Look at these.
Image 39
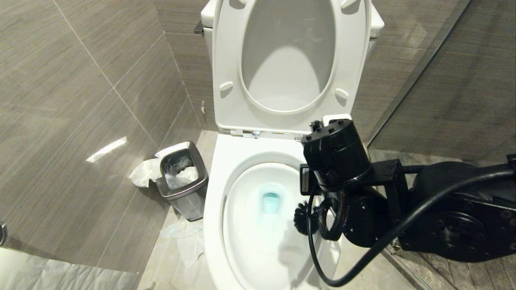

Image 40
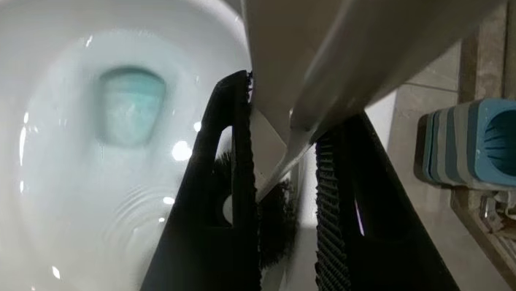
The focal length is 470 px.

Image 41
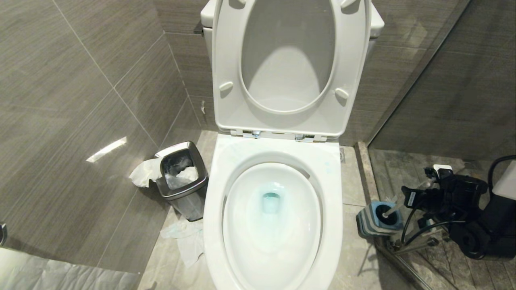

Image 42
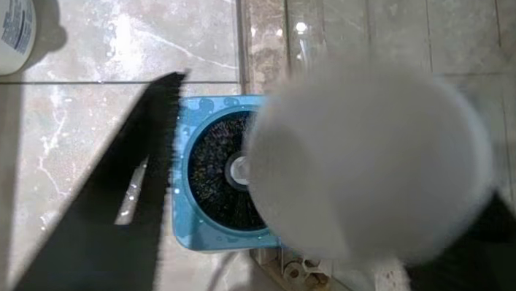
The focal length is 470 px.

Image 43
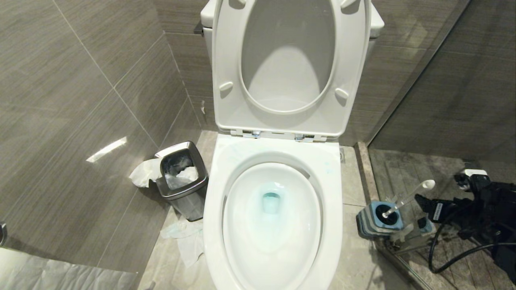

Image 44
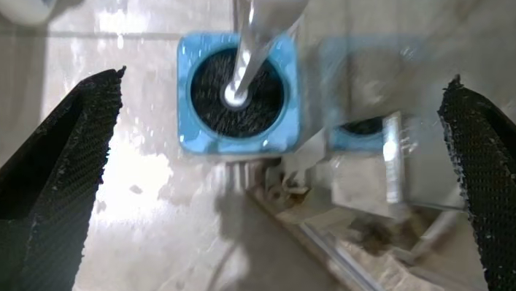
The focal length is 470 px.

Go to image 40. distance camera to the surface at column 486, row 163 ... 0.569 m
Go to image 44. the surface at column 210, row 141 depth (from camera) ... 0.390 m
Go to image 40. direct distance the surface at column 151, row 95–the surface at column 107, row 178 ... 0.091 m
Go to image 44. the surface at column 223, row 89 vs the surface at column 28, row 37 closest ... the surface at column 223, row 89
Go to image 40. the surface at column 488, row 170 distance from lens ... 0.569 m
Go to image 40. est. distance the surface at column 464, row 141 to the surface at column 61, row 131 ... 0.468 m
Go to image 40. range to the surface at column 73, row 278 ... 0.408 m
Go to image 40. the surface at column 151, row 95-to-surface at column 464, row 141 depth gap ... 0.131 m
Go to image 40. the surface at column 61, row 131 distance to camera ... 0.428 m
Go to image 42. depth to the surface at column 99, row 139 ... 0.465 m
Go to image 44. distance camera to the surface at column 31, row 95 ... 0.523 m
